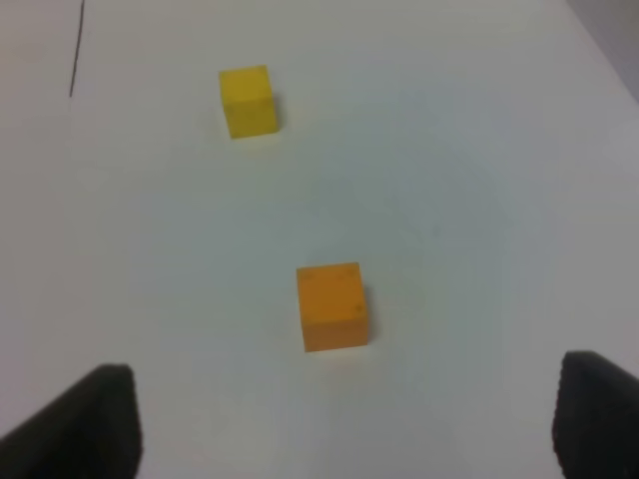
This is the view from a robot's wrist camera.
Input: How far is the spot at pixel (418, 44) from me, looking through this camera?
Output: It's roughly 22.6in from the lens.
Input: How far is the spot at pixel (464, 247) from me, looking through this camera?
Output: It's roughly 16.9in from the lens.
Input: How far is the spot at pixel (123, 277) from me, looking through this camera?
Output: It's roughly 16.4in from the lens.
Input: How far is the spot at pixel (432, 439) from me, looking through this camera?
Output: It's roughly 13.6in from the lens.
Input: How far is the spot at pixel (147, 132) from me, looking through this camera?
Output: It's roughly 19.8in from the lens.
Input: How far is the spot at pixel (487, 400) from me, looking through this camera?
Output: It's roughly 14.2in from the lens.
